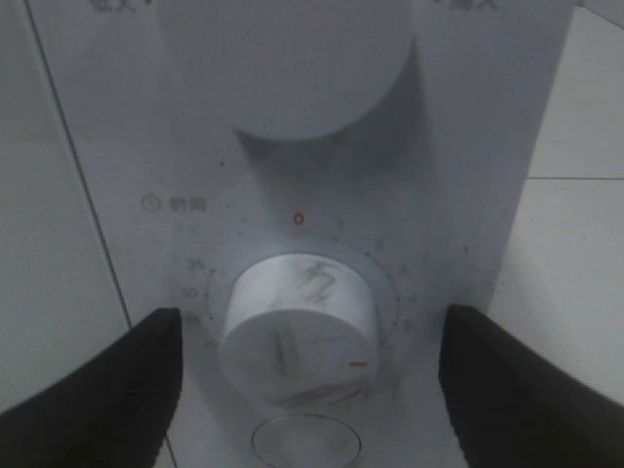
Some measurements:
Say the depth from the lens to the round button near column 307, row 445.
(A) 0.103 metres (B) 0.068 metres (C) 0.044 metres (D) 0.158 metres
(D) 0.158 metres
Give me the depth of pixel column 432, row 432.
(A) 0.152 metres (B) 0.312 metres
(A) 0.152 metres
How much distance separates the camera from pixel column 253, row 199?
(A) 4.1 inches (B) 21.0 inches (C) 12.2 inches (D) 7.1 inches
(A) 4.1 inches
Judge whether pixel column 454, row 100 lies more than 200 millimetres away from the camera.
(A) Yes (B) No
(B) No
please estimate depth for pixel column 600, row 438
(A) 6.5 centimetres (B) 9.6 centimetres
(A) 6.5 centimetres
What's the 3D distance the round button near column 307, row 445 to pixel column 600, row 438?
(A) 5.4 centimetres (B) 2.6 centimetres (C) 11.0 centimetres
(C) 11.0 centimetres
